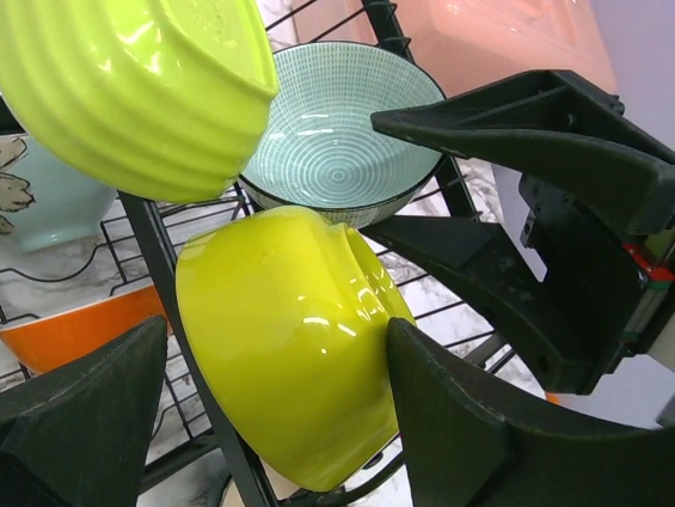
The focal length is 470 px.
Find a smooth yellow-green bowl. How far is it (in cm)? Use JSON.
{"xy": [293, 334], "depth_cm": 13.8}
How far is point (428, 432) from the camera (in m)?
0.102
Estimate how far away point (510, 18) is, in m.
0.509
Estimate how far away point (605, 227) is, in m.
0.171
